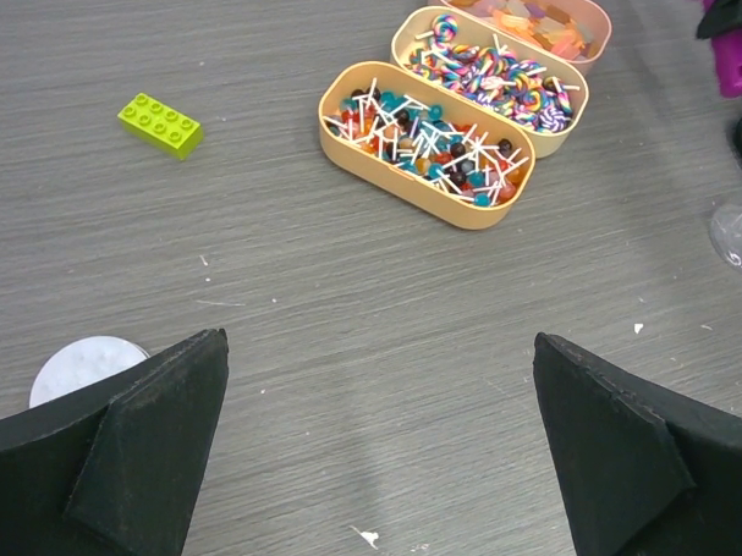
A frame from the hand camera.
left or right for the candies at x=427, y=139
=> right
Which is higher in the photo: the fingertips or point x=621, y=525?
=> the fingertips
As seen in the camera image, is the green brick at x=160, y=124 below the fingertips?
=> no
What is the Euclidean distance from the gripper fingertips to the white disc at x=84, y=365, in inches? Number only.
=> 12.4
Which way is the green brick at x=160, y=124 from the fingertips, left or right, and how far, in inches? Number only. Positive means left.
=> 7.6
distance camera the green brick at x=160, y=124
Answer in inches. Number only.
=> 17.9
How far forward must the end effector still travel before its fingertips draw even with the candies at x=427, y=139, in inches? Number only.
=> 12.6
